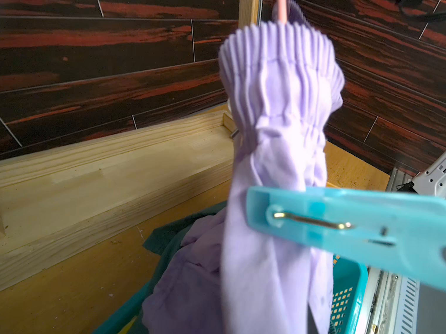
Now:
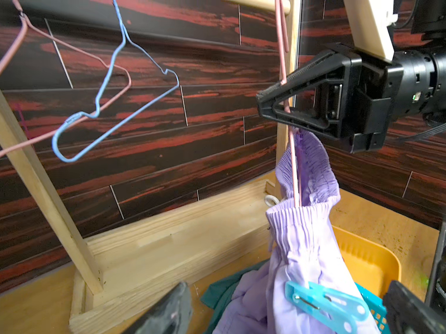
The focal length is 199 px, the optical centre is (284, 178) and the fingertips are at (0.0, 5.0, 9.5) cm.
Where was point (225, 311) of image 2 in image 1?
[173, 258]
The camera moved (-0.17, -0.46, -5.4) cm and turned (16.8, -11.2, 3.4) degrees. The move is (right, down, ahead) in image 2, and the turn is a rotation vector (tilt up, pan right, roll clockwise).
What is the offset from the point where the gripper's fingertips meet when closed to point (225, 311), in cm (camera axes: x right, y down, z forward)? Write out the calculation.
Same point in image 1: (173, 258)
Lens distortion: small, but non-square pixels can throw off triangulation
Estimated depth: about 25.9 cm
Right of the camera: about -7.6 cm
Down from the camera: about 16.3 cm
Offset = (right, down, depth) - fingertips = (-7.6, 16.3, 25.9) - (0.0, 5.0, 9.5) = (-7.6, 11.3, 16.4) cm
Between the fingers? no
